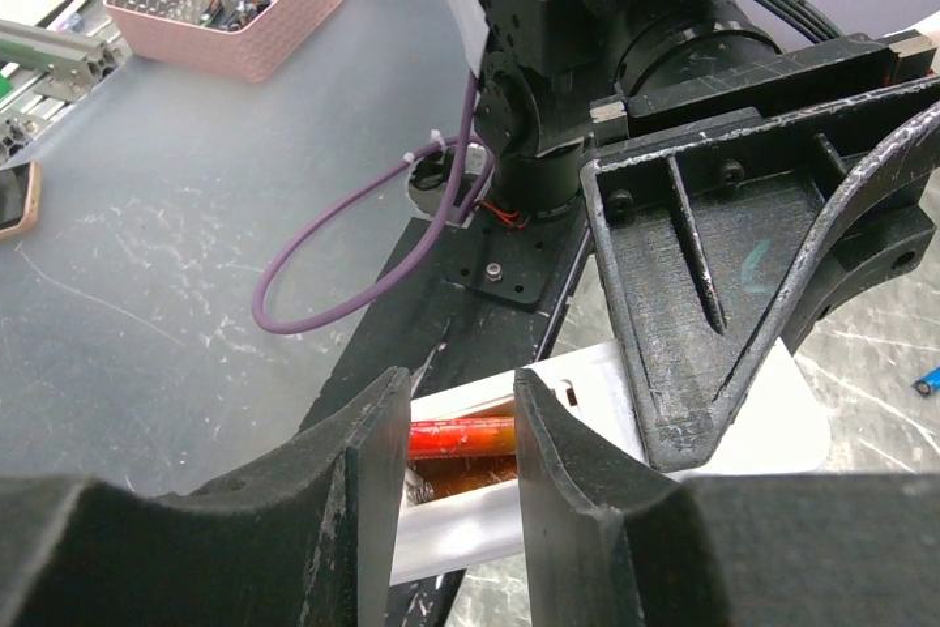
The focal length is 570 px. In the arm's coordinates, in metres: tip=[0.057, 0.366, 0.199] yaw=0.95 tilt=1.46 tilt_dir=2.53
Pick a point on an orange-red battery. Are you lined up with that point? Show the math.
Orange-red battery: at (461, 436)
Going straight down, the gripper lands at: (463, 400)
Offset right in the picture: about -0.001 m
Offset up in the picture: about -0.013 m
Picture right, in the arm's axes = (cos(yaw), sin(yaw)) = (cos(0.95), sin(0.95)) = (0.582, 0.813)
Picture up, in the arm's axes = (-sin(yaw), cos(yaw)) = (-0.813, 0.582)
Move = offset right * picture right + offset up * picture up = -0.001 * (0.582, 0.813) + (-0.013) * (-0.813, 0.582) = (0.010, -0.008) m
Target = tip + move = (0.057, 0.366) + (0.010, -0.008) = (0.067, 0.358) m
Length of the move = sqrt(0.010^2 + (-0.008)^2) = 0.013 m
Lined up (within 0.02 m)? 0.013 < 0.02, so yes
